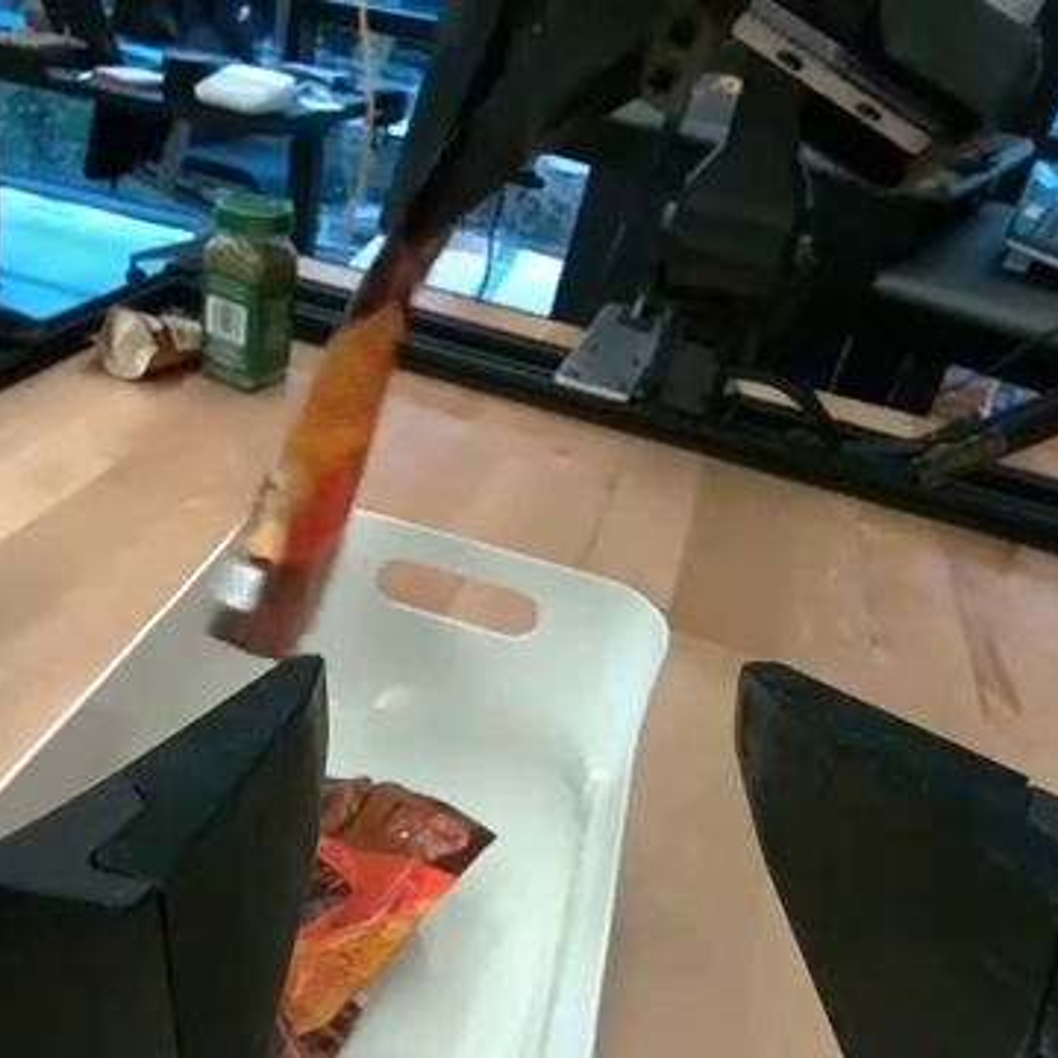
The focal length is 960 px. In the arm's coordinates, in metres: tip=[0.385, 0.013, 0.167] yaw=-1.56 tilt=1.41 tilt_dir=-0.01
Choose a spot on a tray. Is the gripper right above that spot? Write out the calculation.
Tray: pixel (606, 662)
Going straight down, the gripper lands: below the picture
Error right in the picture ≈ 0.069 m
Error up in the picture ≈ 0.172 m
Picture right, in the arm's axes = (cos(yaw), sin(yaw)) = (cos(-1.56), sin(-1.56)) = (0.011, -1.000)
Picture up, in the arm's axes = (-sin(yaw), cos(yaw)) = (1.000, 0.011)
Move = error right × picture right + error up × picture up = 0.069 × (0.011, -1.000) + 0.172 × (1.000, 0.011) = (0.173, -0.067) m
Target = tip + move = (0.385, 0.013) + (0.173, -0.067) = (0.558, -0.054) m
Distance to move = √(0.173² + (-0.067)²) = 0.186 m
Lined up (within 0.02 m)? 0.186 ≥ 0.02, so no
